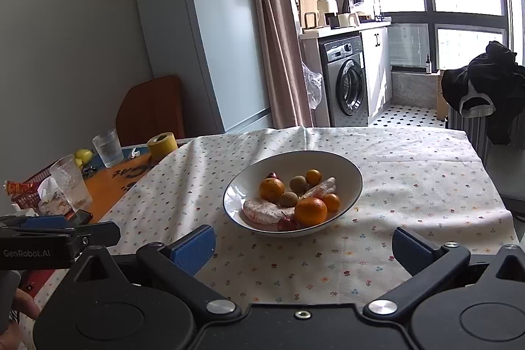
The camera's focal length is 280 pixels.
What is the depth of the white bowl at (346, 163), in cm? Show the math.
Real size ≈ 19.9 cm
Opposite edges: (223, 206), (362, 182)
Size in the image = √((362 - 223)² + (206 - 182)²) = 141 px
Depth = focal length × real size / size in the image = 280 × 19.9 / 141 = 39.5 cm
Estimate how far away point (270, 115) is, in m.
1.42
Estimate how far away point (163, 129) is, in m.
1.16
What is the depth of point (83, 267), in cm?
6.1
